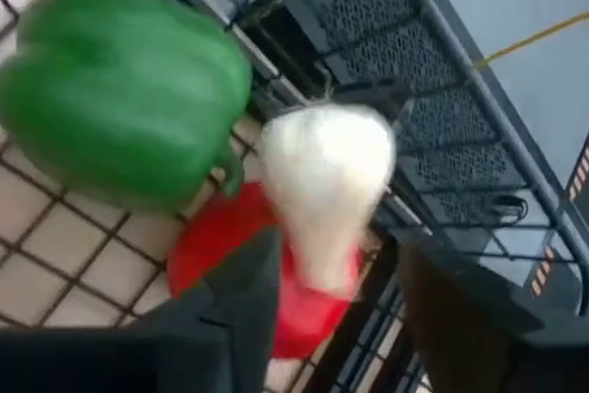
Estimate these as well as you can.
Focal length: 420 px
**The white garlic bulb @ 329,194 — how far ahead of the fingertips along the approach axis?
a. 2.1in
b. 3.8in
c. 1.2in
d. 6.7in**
c

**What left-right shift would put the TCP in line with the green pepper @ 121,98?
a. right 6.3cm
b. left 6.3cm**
b

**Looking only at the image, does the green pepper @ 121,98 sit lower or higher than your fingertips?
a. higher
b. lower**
a

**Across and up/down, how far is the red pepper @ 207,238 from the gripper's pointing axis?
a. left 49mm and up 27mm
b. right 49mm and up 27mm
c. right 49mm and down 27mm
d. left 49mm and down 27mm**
d

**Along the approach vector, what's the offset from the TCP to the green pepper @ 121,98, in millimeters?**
24mm

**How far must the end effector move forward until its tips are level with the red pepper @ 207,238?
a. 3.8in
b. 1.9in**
b

